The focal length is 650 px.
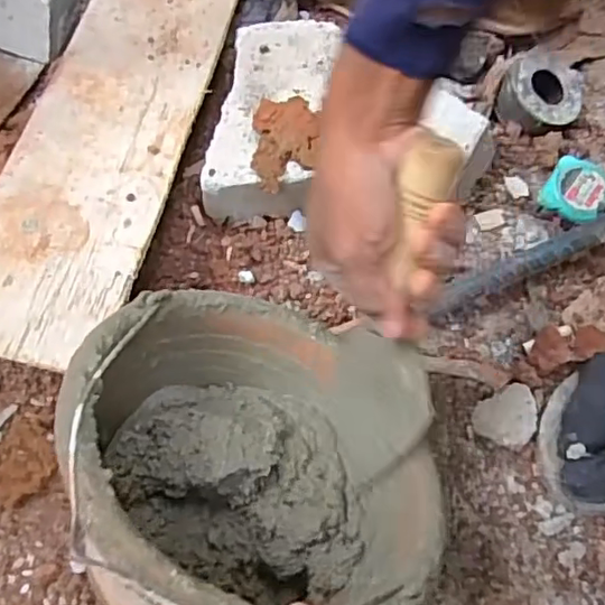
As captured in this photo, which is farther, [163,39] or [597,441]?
[163,39]

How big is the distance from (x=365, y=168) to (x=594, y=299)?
1.143ft

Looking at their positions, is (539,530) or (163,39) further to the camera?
(163,39)

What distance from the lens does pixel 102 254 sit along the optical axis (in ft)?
1.713

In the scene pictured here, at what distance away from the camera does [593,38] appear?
0.717m

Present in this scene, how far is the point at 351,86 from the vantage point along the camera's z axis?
1.172ft

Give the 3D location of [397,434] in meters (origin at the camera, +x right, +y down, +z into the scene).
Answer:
(0.066, 0.091, 0.465)

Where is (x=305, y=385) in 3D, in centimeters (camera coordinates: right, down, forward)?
(0.2, 6.6, 53.1)

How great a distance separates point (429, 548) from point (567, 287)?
12.43 inches

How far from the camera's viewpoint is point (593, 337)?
576mm

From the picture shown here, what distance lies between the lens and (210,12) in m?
0.640

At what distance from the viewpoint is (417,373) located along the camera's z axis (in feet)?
1.499

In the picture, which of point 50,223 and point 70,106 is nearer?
point 50,223

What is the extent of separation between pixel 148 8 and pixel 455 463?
522 mm

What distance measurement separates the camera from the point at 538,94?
646mm

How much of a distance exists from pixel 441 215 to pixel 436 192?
0.014m

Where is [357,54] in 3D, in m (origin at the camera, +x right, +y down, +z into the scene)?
(0.030, -0.135, 0.346)

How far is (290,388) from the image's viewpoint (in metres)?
0.534

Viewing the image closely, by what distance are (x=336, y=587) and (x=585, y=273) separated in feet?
1.233

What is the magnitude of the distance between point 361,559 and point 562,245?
0.327m

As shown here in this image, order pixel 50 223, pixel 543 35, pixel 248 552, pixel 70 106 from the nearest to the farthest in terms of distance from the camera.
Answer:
pixel 248 552 → pixel 50 223 → pixel 70 106 → pixel 543 35

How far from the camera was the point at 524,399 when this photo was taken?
0.560 metres

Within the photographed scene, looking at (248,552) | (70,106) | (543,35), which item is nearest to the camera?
(248,552)
